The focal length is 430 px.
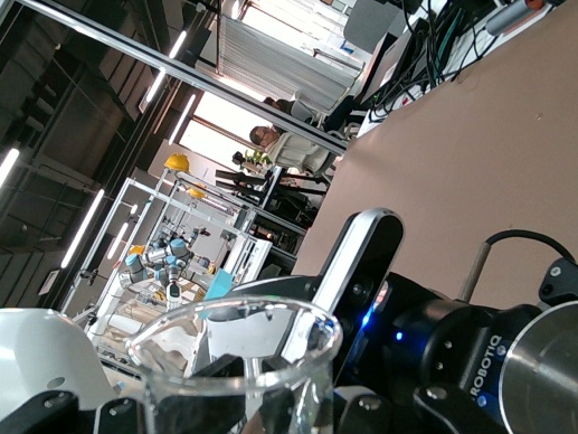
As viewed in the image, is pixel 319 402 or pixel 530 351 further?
pixel 530 351

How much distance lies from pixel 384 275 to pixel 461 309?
0.120 ft

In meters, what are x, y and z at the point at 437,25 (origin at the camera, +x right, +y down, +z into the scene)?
(0.304, -0.393, 0.872)

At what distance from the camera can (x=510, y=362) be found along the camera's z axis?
0.501 feet

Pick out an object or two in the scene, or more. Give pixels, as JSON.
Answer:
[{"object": "glass cup", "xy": [243, 383]}]

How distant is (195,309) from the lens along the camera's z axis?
13.8 cm

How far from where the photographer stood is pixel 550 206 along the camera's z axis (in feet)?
1.33

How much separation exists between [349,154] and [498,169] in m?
0.82

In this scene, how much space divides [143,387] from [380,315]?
13.2cm

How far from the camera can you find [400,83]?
1035 mm

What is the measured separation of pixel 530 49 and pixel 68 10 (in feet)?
4.13

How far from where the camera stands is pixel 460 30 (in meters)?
0.86

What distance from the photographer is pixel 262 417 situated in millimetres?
96

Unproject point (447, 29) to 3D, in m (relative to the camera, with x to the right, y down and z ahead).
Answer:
(0.328, -0.387, 0.881)

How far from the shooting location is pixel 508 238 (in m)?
0.44

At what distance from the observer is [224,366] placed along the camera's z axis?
0.425ft

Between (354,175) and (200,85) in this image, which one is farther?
(200,85)

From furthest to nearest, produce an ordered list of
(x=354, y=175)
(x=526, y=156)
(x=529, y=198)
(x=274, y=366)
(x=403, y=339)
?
(x=354, y=175) > (x=526, y=156) > (x=529, y=198) > (x=403, y=339) > (x=274, y=366)
